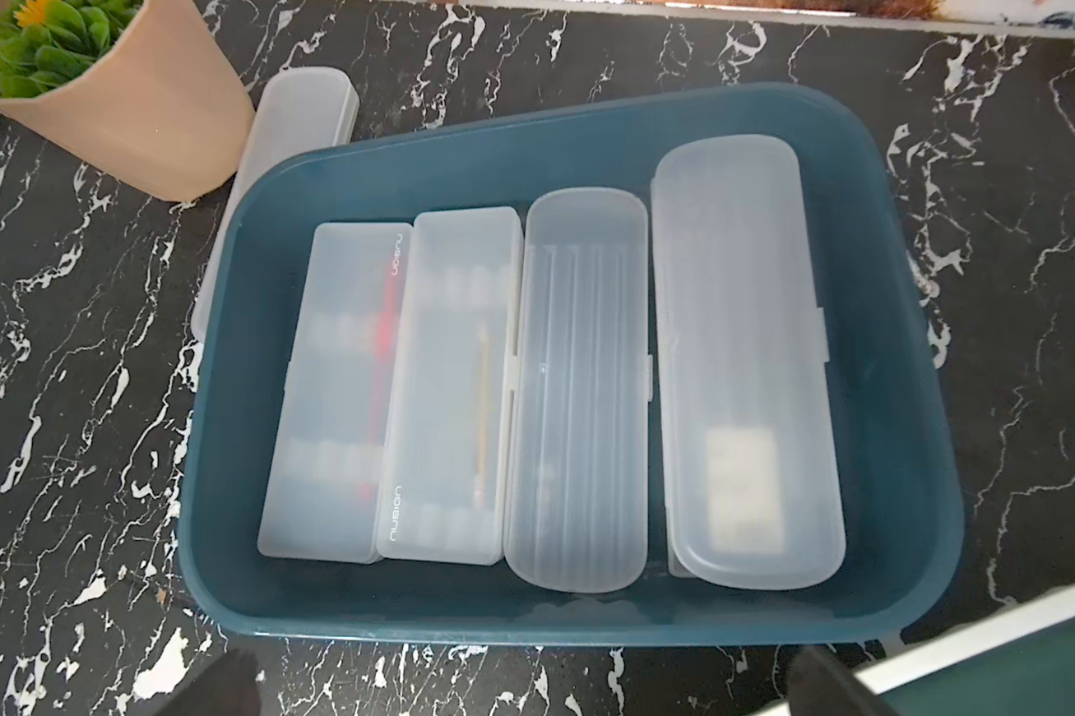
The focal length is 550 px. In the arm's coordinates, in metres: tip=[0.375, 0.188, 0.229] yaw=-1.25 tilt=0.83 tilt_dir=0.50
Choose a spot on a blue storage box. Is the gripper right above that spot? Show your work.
Blue storage box: pixel (528, 621)
Where the gripper would land: (596, 616)
Error right in the picture ≈ -0.029 m
Error up in the picture ≈ -0.001 m
Picture right, in the arm's axes = (cos(yaw), sin(yaw)) = (cos(-1.25), sin(-1.25)) = (0.315, -0.949)
Picture up, in the arm's axes = (-sin(yaw), cos(yaw)) = (0.949, 0.315)
Move = error right × picture right + error up × picture up = -0.029 × (0.315, -0.949) + (-0.001) × (0.949, 0.315) = (-0.010, 0.027) m
Goal = tip + move = (0.375, 0.188) + (-0.010, 0.027) = (0.365, 0.215) m
Distance to move = √((-0.010)² + 0.027²) = 0.029 m
Lined up (within 0.02 m)? 0.029 ≥ 0.02, so no
